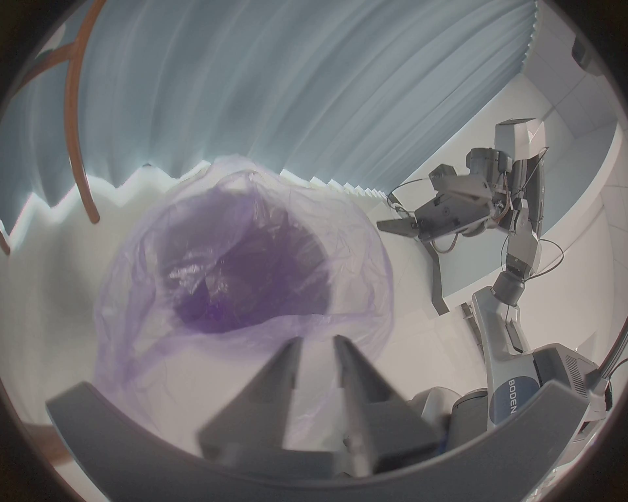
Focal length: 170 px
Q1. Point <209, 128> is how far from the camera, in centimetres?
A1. 39.2

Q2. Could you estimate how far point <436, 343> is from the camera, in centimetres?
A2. 81.4

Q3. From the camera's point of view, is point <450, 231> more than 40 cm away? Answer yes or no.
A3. no

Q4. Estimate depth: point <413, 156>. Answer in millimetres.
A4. 1288

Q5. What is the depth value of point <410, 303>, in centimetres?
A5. 87.8

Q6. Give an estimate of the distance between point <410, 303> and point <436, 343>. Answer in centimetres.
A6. 33.5

